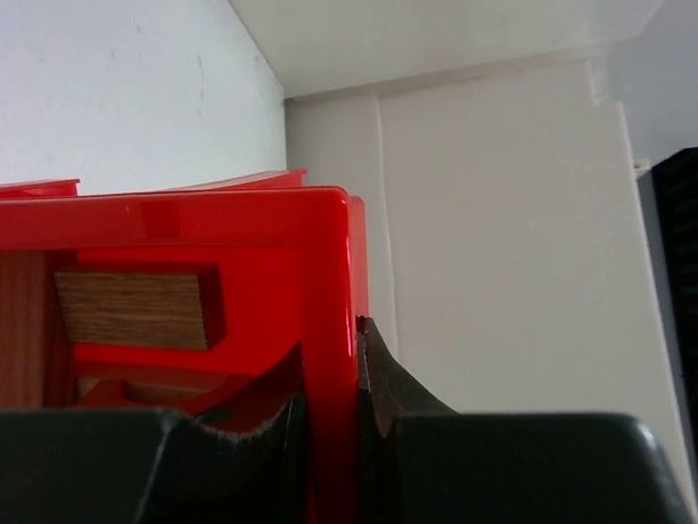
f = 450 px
[request] Using depth, how far is the red bin @ 218,209 from the spot at pixel 566,39? Roughly is fine.
[reply] 721 millimeters
[request] depth of the spot at pixel 638,207
Roughly is fine.
[reply] 646 millimeters
[request] Judging by depth only, is the red bin @ 218,209 nearer to the viewer than the spot at pixel 475,359? Reply YES or NO.
[reply] YES
[request] Not the pixel distance, the real one: how far is the spot at pixel 598,195 from the spot at pixel 638,207? Roughly is fine.
[reply] 58 millimeters
[request] If you measured straight from the spot at pixel 657,350 to the spot at pixel 407,95 with a ruler, what would you get? Roughly is fine.
[reply] 537 millimeters
[request] What's the camera's distance to the spot at pixel 598,195? Roughly is fine.
[reply] 660 millimeters
